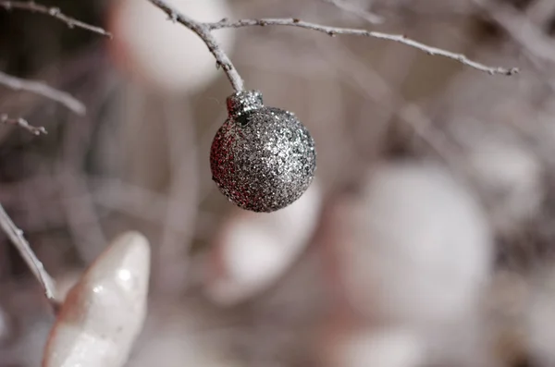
**Question:** Ignoring perspective, which is bigger, the ornament cap at (244,102) or the tree twig at (363,34)?
[A] the tree twig [B] the ornament cap
**Answer:** [A] the tree twig

**Question:** Can I get the width of the silver glitter ornament ball?
[A] 7 millimetres [B] 15 millimetres [C] 30 millimetres [D] 3 millimetres
**Answer:** [C] 30 millimetres

**Question:** The tree twig at (363,34) to the ornament cap at (244,102), how far?
[A] 65 millimetres [B] 40 millimetres
**Answer:** [B] 40 millimetres

**Question:** Checking: how far is the ornament cap at (244,102) from my camera right now?
[A] 247 millimetres [B] 379 millimetres
**Answer:** [A] 247 millimetres

**Question:** Give me the range from the camera to the tree twig at (363,34).
[A] 432 millimetres [B] 245 millimetres
**Answer:** [B] 245 millimetres

